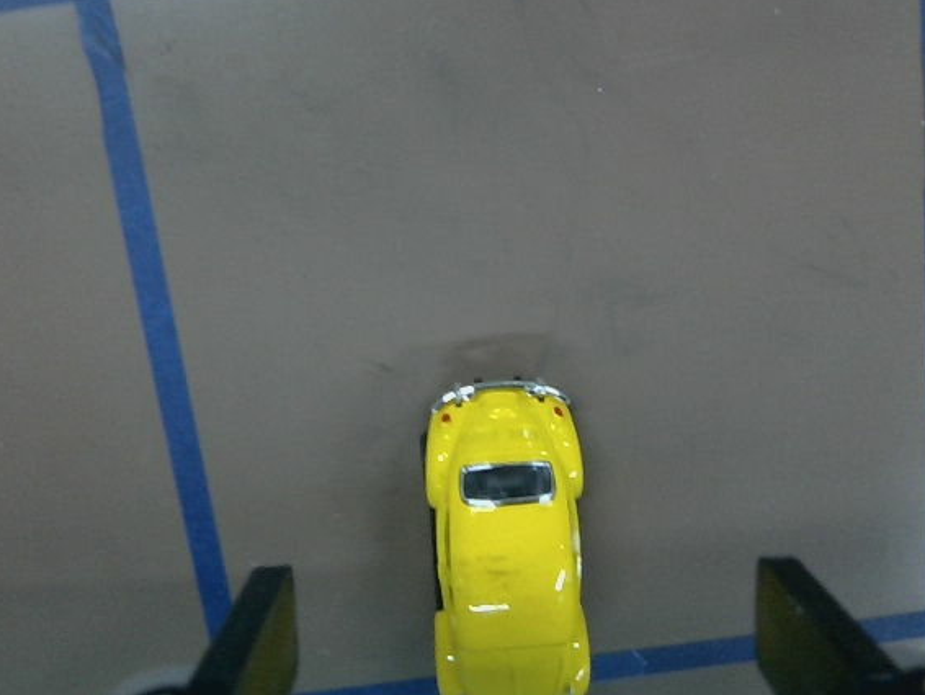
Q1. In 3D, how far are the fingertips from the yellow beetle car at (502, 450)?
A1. 5.1 cm.

